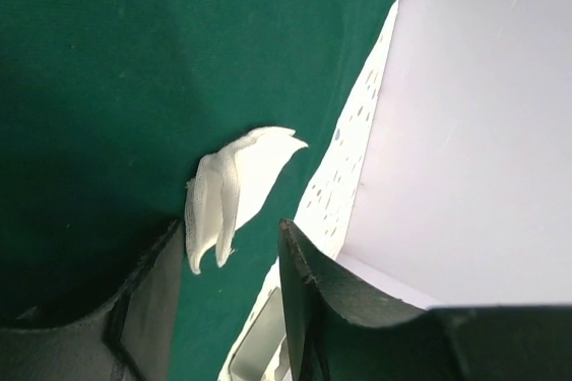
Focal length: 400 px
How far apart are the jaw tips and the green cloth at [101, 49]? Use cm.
about 8.3 cm
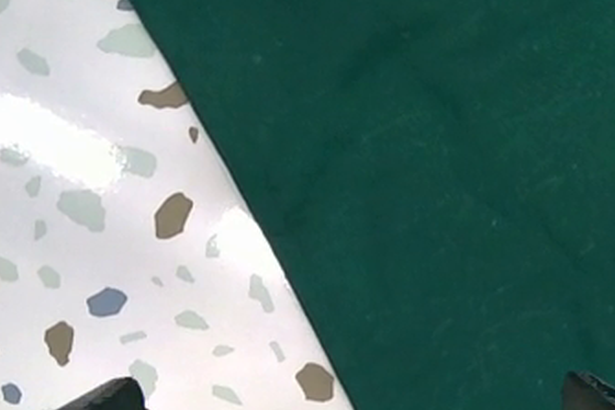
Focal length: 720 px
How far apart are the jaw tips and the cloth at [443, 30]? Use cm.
about 18.0 cm
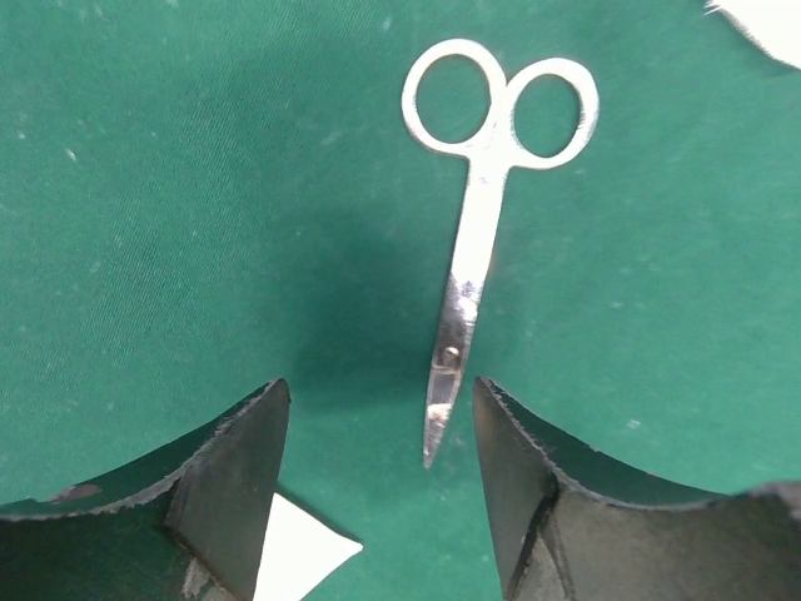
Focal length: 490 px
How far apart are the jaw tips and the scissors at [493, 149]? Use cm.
about 7.6 cm
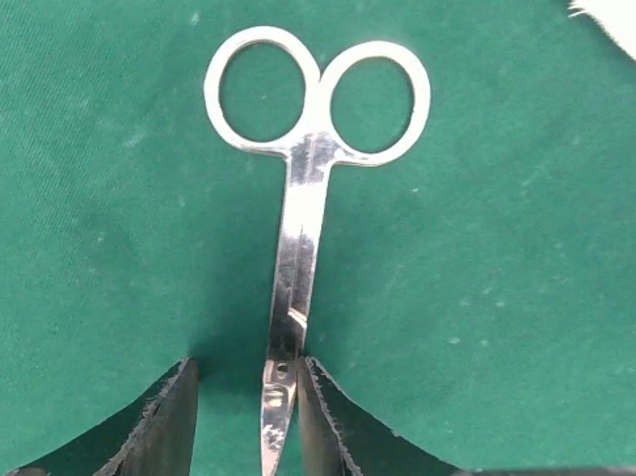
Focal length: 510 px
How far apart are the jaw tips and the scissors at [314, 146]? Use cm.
about 6.4 cm
